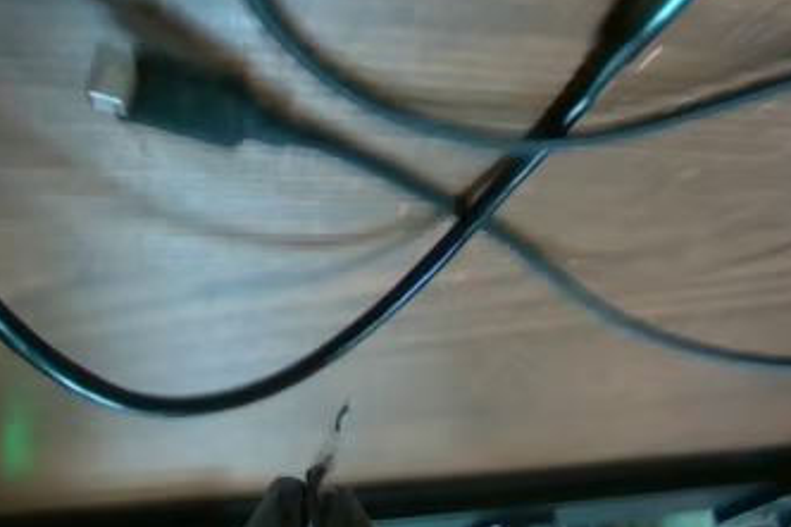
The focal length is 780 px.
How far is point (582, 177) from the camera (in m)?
0.18
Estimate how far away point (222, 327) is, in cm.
22.2
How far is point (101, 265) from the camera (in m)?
0.18
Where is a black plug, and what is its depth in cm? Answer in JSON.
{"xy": [163, 91], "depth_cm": 12.8}
